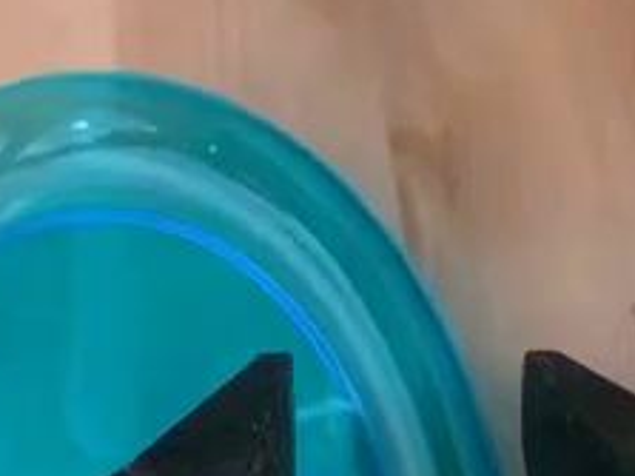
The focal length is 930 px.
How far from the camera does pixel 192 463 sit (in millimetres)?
75

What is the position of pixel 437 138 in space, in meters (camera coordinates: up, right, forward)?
(0.014, 0.017, 0.126)

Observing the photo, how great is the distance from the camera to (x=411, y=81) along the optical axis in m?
0.130

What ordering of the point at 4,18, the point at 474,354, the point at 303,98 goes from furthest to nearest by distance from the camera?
the point at 4,18 > the point at 303,98 > the point at 474,354

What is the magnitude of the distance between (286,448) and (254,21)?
80mm

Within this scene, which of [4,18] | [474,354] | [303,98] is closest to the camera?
[474,354]

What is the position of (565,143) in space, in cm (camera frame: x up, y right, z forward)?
(1.2, 3.2, 11.8)

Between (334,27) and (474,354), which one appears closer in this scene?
(474,354)

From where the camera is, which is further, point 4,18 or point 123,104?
point 4,18

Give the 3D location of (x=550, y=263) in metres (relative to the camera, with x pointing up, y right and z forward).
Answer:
(-0.003, 0.029, 0.115)

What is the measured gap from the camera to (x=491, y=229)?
0.392ft

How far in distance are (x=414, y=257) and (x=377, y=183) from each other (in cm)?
1.3

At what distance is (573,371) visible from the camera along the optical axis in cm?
9.7

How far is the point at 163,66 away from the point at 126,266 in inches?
1.36

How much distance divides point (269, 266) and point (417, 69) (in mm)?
35

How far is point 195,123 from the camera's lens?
0.462ft

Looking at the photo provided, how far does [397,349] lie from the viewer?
118 mm

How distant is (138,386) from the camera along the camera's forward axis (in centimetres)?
13.8

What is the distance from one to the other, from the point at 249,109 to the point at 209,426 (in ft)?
0.225

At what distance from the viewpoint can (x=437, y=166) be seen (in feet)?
0.411

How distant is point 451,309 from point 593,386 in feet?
0.095

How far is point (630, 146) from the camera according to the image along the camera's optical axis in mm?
114

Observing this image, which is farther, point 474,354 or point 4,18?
point 4,18
